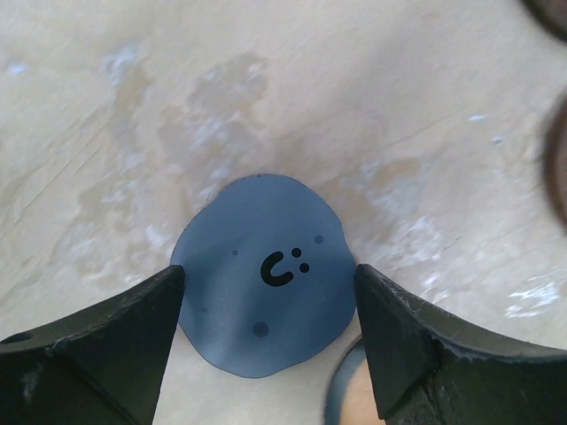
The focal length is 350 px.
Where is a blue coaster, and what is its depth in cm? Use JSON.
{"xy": [264, 256], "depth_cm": 14.3}
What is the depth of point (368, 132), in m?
0.15
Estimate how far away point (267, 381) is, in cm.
15.6
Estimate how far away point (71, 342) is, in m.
0.07
